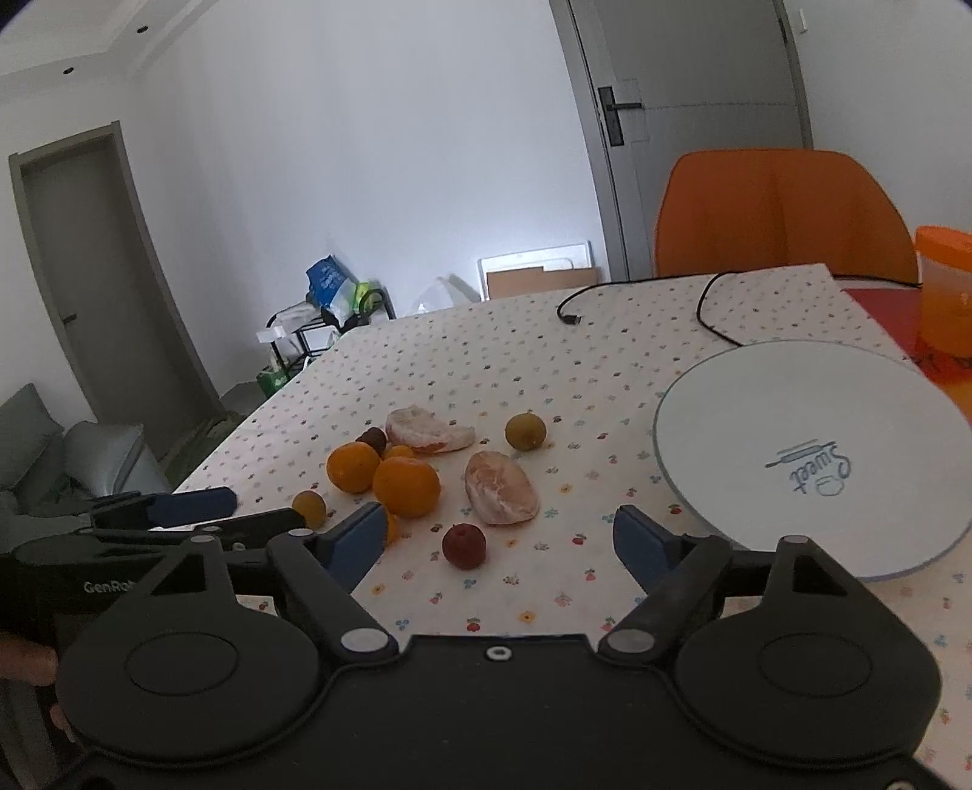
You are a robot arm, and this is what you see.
Question: Is the left half of the image free of the part of the white plate near <831, 442>?
Answer: Yes.

Question: Seen from the camera, in which direction would pushing the small orange fruit near <352, 465> sideways never bring it nearer to the yellow-green fruit near <524, 431>: left or right?
Answer: Left.

Question: Tracing a straight line with your finger from the small orange fruit near <352, 465> toward the yellow-green fruit near <524, 431>, do you move left or right?
Answer: Right.

